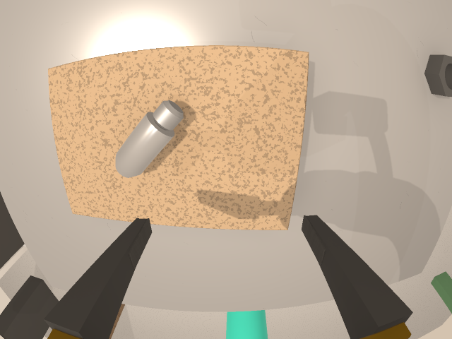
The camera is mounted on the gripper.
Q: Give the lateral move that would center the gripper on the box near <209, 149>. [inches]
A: 0.4 in left
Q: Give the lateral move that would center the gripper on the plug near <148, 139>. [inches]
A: 1.7 in left
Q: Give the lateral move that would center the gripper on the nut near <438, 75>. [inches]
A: 7.3 in right
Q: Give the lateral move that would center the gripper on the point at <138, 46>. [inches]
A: 2.6 in left
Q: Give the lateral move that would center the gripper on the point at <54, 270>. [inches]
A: 10.6 in left
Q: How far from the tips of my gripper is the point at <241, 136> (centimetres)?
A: 5.9 cm
